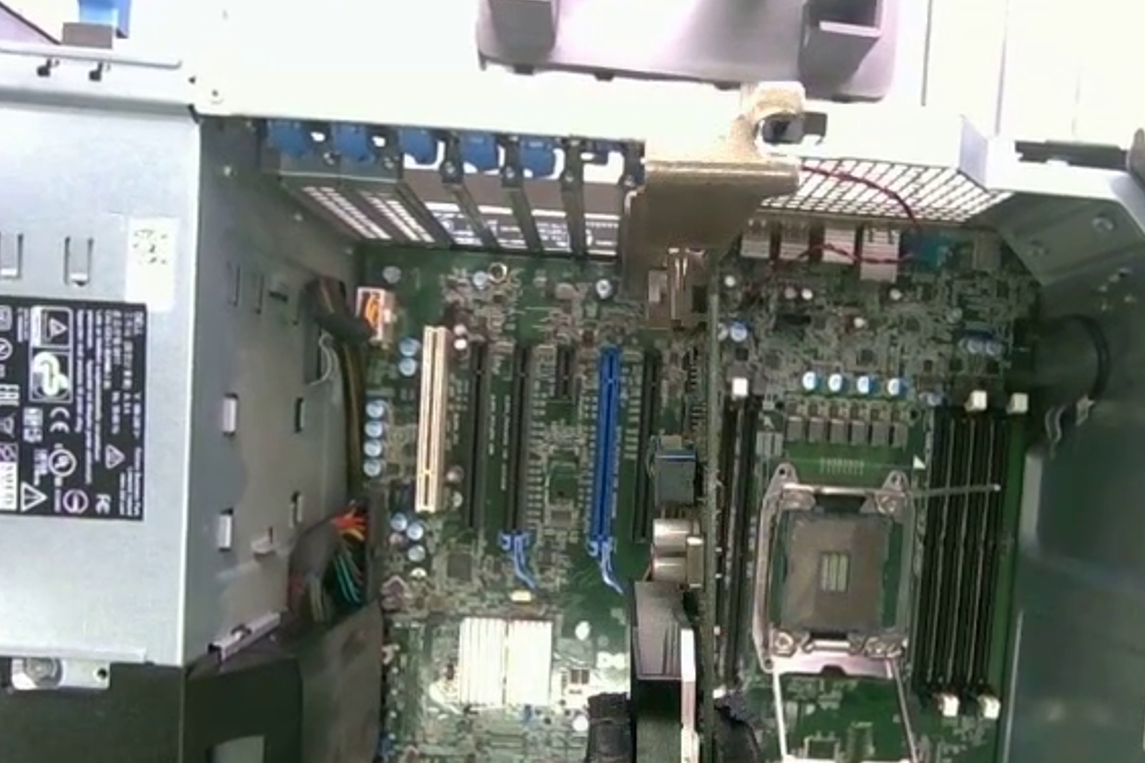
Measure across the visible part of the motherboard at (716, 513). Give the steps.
Physical size ≈ 30.6 cm
Endpoints: (387, 510), (1015, 516)
Apparent size = √((1015 − 387)² + (516 − 510)²) = 628 px
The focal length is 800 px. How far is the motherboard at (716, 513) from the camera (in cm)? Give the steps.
Depth = focal length × physical size / apparent size = 800 × 30.6 / 628 = 39.0 cm
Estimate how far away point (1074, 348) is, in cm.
35.4
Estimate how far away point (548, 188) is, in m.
0.277
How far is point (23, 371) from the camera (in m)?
0.232
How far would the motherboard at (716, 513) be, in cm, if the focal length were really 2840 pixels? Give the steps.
Depth = focal length × physical size / apparent size = 2840 × 30.6 / 628 = 138.4 cm
